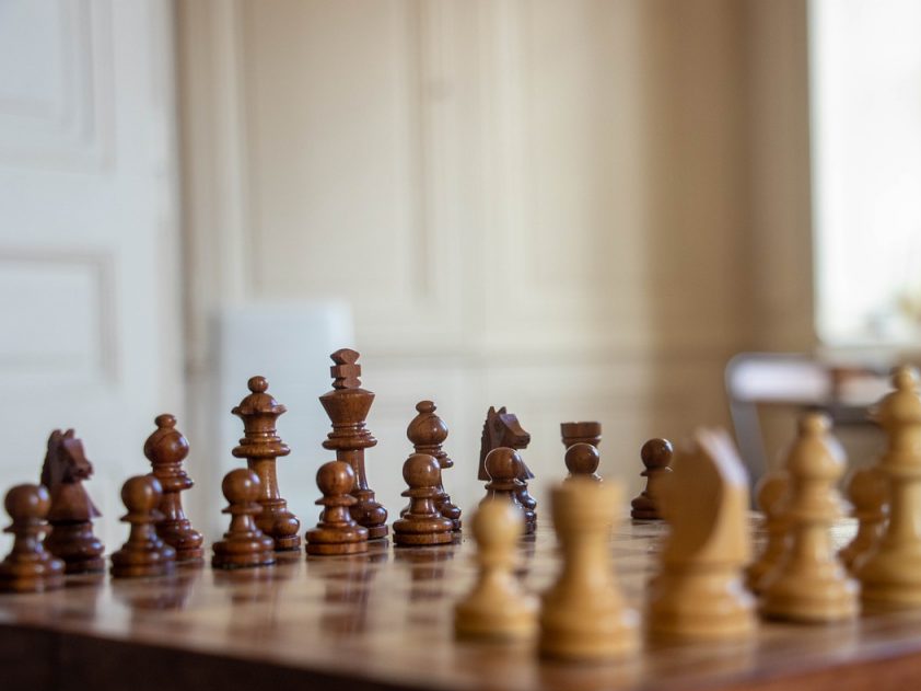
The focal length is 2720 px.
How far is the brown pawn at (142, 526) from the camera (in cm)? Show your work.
Opposite edges: (143, 474), (142, 577)
Actual span ≈ 4.0 cm
Span in pixels = √((143 - 142)² + (577 - 474)²) = 103 px
Depth = focal length × actual span / span in pixels = 2720 × 4.0 / 103 = 105.6 cm
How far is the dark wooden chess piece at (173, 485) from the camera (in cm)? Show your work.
Opposite edges: (160, 414), (184, 562)
Actual span ≈ 6.1 cm
Span in pixels = √((184 - 160)² + (562 - 414)²) = 150 px
Depth = focal length × actual span / span in pixels = 2720 × 6.1 / 150 = 110.6 cm
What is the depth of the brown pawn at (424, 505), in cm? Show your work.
Opposite edges: (424, 453), (424, 547)
Actual span ≈ 3.9 cm
Span in pixels = 547 - 453 = 94 px
Depth = focal length × actual span / span in pixels = 2720 × 3.9 / 94 = 112.9 cm
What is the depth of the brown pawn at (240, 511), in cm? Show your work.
Opposite edges: (235, 469), (244, 568)
Actual span ≈ 4.0 cm
Span in pixels = √((244 - 235)² + (568 - 469)²) = 99 px
Depth = focal length × actual span / span in pixels = 2720 × 4.0 / 99 = 109.9 cm
